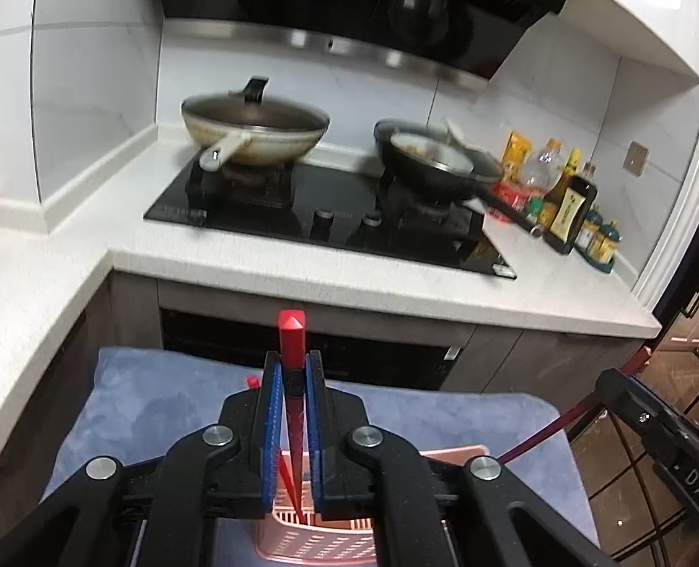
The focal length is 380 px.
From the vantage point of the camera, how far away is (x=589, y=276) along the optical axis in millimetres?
912

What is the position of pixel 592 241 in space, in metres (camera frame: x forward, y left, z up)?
(1.004, -0.762, 0.117)

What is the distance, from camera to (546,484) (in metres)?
0.44

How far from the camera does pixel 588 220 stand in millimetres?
1024

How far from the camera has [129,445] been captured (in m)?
0.35

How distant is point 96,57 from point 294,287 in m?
0.59

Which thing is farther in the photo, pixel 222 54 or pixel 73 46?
pixel 222 54

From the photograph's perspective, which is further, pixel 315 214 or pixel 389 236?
pixel 389 236

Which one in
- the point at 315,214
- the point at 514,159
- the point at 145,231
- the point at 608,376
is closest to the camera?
the point at 608,376

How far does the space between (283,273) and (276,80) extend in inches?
24.96

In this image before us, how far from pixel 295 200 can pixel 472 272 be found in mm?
402

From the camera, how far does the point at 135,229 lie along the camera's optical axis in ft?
1.90

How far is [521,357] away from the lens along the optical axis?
30.92 inches

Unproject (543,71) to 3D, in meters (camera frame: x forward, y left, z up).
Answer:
(0.945, -0.633, 0.637)

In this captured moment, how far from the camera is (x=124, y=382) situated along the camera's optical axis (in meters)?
0.40

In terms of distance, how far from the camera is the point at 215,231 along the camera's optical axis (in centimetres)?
63.7

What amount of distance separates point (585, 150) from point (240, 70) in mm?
1169

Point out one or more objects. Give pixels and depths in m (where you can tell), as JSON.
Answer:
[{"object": "bright red chopstick", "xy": [290, 341]}, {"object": "black hob", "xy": [329, 226], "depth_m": 0.718}, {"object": "pink perforated utensil basket", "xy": [323, 542], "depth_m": 0.248}, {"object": "blue-grey mat", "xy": [168, 418], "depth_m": 0.393}]
